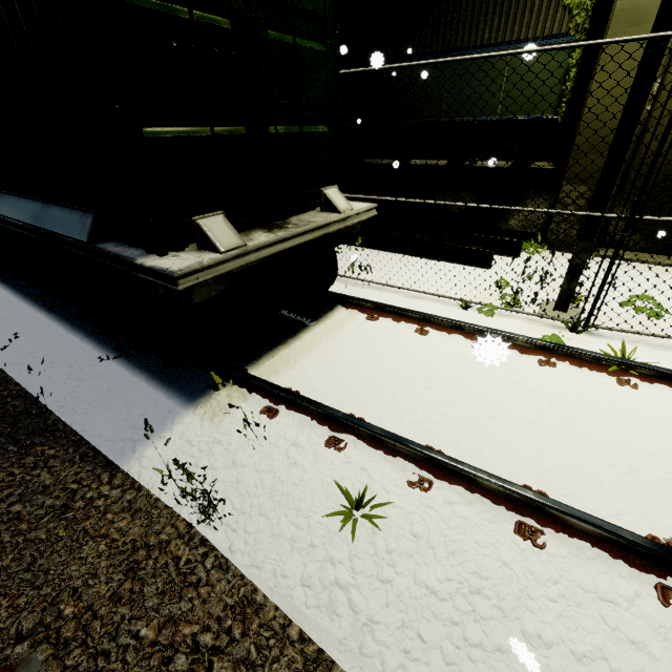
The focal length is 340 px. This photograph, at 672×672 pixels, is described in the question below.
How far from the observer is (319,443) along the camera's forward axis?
279cm

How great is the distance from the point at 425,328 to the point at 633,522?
265cm

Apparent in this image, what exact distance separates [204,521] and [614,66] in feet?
29.3

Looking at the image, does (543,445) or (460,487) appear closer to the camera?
(460,487)

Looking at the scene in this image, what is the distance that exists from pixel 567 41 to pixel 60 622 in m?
12.1

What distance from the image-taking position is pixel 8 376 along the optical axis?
3936 millimetres

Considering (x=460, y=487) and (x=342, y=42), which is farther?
(x=342, y=42)

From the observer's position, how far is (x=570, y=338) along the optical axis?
13.2 ft

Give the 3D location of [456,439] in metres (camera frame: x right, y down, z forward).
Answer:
(1.01, 0.87, 2.81)

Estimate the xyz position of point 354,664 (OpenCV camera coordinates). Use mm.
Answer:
(98, 1742, 1784)

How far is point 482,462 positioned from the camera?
261 centimetres

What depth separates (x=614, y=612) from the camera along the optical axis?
5.90 feet

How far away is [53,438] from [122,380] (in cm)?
76

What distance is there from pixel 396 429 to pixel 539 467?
1.10m

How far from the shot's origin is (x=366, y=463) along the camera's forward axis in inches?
102

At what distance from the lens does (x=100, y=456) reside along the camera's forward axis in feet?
9.65

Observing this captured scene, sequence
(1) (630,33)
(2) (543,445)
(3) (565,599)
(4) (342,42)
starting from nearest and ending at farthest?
1. (3) (565,599)
2. (2) (543,445)
3. (1) (630,33)
4. (4) (342,42)

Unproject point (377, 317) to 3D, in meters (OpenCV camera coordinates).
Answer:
(0.57, -0.25, 4.60)

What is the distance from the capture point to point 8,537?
2258 mm

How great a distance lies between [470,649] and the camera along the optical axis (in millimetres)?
1748

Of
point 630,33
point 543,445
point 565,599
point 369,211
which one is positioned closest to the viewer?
point 565,599

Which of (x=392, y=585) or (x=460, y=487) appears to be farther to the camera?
(x=460, y=487)

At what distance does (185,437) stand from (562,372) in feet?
12.4
